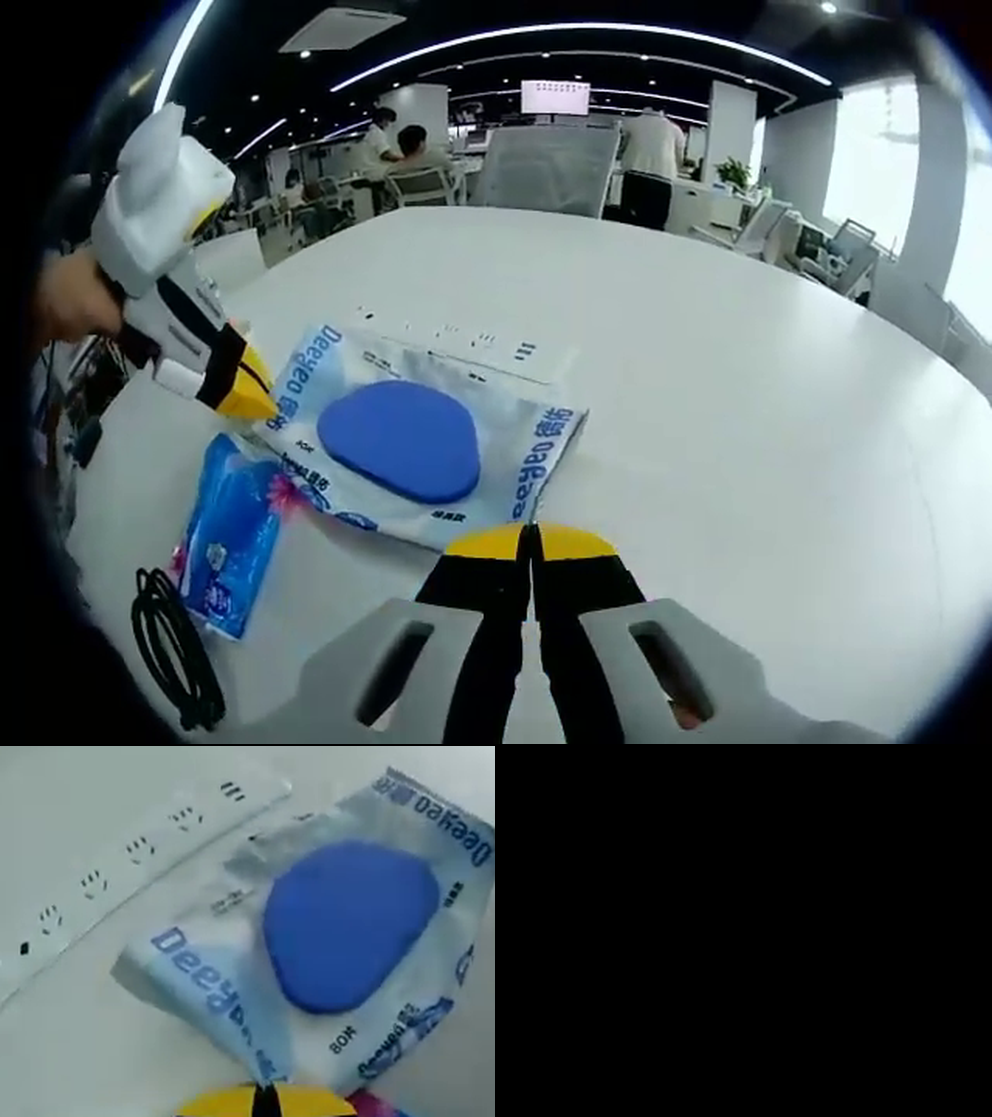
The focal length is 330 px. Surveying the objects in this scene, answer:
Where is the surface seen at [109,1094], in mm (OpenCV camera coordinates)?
(-87, 99, 174)

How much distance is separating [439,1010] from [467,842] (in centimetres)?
10.2

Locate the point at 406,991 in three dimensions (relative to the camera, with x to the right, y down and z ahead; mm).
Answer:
(79, 31, 153)

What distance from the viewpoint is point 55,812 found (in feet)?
0.921

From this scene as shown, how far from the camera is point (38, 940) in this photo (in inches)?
8.86

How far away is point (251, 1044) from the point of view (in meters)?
0.121

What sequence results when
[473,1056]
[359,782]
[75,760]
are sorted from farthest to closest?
[75,760] → [359,782] → [473,1056]

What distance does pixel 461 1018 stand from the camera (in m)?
0.153

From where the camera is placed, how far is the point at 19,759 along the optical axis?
0.365 meters

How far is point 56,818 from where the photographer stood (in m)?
0.276

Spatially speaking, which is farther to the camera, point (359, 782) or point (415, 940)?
point (359, 782)

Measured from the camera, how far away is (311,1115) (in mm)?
82

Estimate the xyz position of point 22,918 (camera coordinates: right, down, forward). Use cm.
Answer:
(-19.3, -1.0, 23.7)

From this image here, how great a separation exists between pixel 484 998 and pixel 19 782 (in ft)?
1.738

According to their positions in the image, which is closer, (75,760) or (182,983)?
(182,983)

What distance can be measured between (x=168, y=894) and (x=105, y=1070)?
0.121 meters

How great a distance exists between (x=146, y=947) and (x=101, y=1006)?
0.335 ft

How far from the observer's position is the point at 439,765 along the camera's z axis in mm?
225

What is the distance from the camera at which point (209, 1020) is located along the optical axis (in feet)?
0.374

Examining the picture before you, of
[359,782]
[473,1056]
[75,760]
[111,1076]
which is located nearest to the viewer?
[473,1056]

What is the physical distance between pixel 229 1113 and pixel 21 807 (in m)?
0.391

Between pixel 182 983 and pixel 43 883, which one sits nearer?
pixel 182 983

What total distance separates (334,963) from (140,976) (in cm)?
9.2
